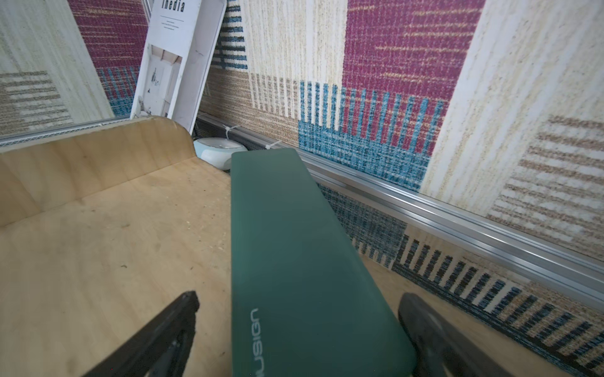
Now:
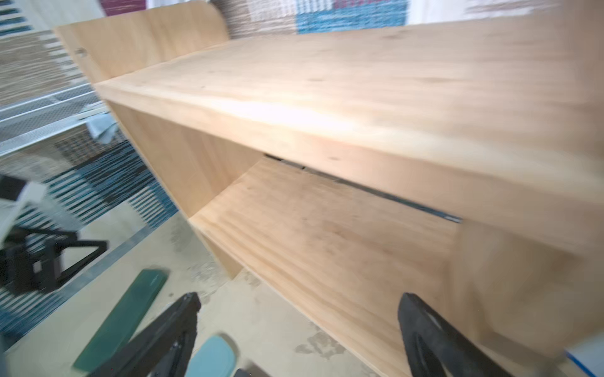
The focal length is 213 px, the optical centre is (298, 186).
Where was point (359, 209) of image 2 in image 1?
out of view
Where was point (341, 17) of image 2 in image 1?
[348, 142]
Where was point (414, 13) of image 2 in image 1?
[435, 173]
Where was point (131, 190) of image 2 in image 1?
hidden
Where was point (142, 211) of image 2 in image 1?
hidden
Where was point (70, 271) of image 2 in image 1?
out of view
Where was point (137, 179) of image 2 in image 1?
hidden
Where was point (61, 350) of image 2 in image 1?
out of view
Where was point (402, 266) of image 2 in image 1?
out of view
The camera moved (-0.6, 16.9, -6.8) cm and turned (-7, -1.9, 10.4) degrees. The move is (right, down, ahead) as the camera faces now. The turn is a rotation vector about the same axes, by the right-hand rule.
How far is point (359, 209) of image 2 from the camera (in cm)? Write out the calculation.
In image 1: out of view, so can't triangulate
Estimated depth ≈ 33.7 cm
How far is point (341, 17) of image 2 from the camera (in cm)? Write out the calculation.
In image 1: (348, 142)
Lens distortion: small, but non-square pixels can throw off triangulation
Estimated depth ≈ 38.3 cm
